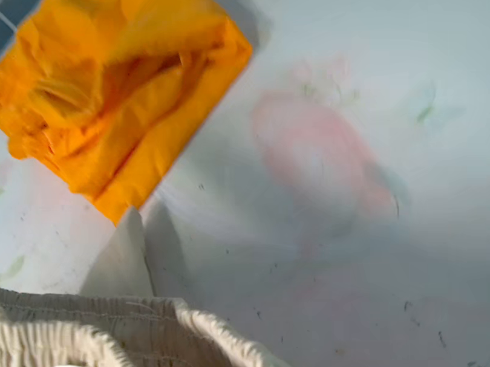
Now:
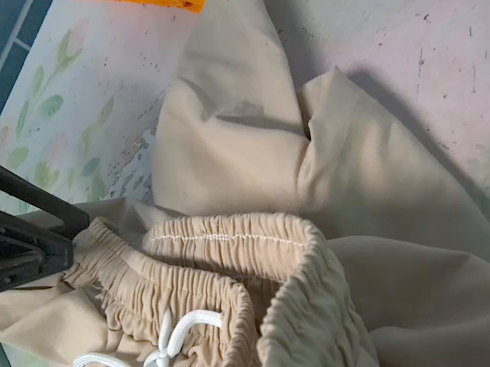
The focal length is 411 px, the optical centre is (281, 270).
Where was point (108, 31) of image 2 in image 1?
[29, 186]
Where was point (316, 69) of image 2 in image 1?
hidden
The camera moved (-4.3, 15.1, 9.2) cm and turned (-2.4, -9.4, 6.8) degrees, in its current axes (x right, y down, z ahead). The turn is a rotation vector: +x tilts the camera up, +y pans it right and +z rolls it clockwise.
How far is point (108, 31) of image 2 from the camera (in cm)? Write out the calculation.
Same point in image 1: (29, 186)
Lens distortion: small, but non-square pixels can throw off triangulation
Depth ≈ 42.8 cm
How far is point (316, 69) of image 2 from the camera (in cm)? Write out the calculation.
Same point in image 1: hidden, so can't triangulate
Depth ≈ 26.7 cm
